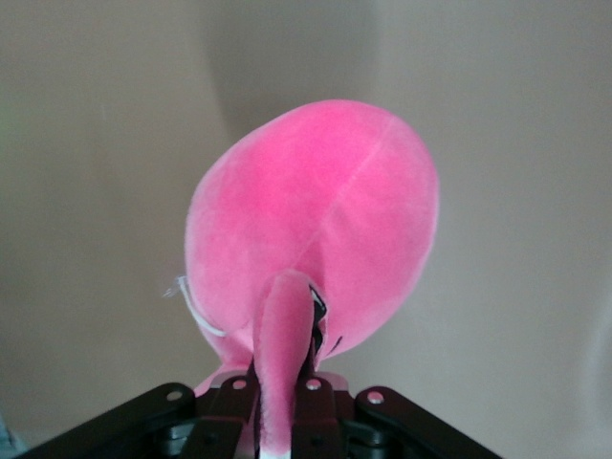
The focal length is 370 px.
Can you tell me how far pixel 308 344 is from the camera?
14.3cm

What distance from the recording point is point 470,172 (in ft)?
1.30

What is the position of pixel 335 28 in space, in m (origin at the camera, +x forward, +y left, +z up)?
(0.357, -0.026, 0.199)

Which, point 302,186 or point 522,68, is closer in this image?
point 302,186

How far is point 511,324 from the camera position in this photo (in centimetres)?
47.7

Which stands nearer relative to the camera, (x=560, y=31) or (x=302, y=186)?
(x=302, y=186)

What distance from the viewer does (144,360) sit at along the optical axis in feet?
2.00

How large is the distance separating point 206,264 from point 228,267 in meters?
0.01

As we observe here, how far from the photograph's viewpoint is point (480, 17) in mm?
335

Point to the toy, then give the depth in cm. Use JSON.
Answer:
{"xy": [316, 220], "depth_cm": 17.8}

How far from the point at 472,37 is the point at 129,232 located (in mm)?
465

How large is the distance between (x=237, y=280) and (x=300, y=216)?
0.04 meters

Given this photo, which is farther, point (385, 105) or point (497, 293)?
point (497, 293)

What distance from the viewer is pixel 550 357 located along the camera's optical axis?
0.49 m

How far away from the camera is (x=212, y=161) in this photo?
437mm

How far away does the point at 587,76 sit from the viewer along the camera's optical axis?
1.127ft

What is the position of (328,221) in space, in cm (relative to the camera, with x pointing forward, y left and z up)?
(18.1, -1.0, 0.6)

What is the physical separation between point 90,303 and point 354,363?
41.7 centimetres
